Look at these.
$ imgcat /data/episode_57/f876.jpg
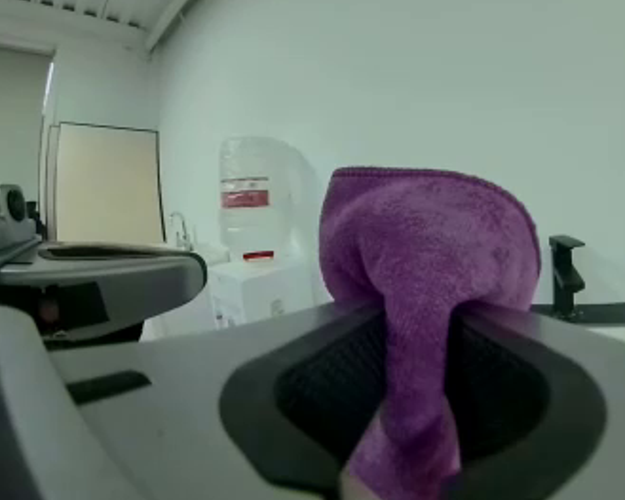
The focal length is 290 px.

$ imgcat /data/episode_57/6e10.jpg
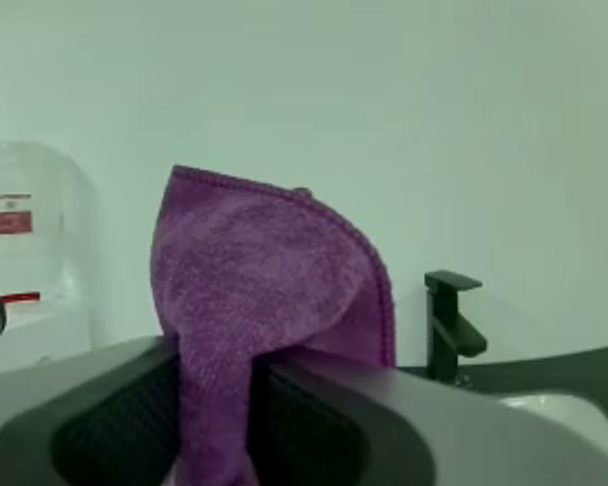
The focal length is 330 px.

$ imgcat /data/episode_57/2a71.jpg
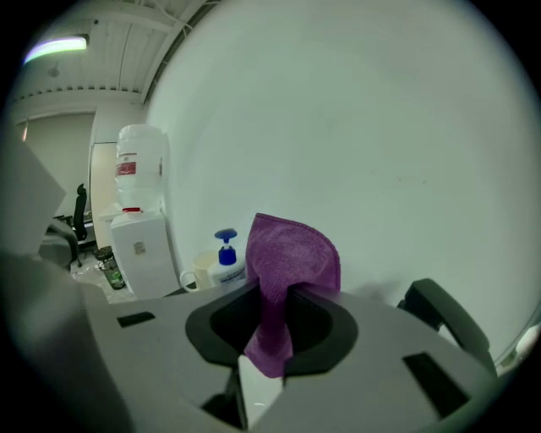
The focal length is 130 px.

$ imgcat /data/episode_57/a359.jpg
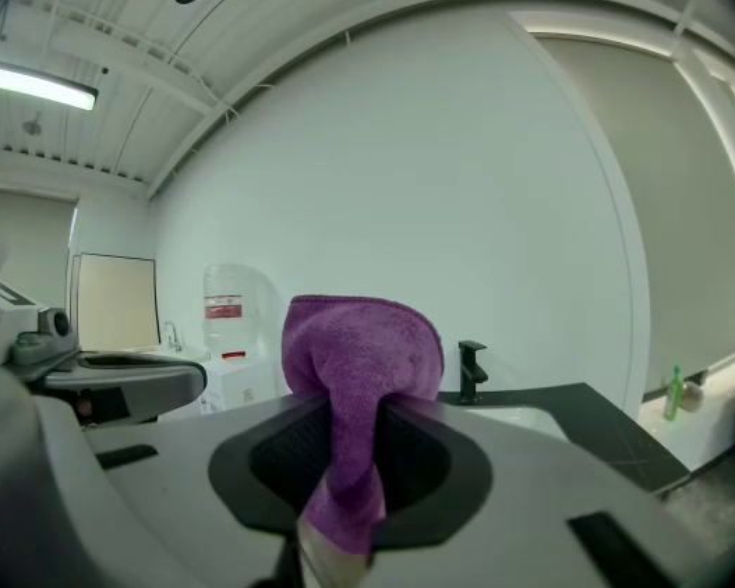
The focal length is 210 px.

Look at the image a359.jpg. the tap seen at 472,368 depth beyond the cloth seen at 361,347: 473 mm
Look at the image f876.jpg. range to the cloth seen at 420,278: 95 mm
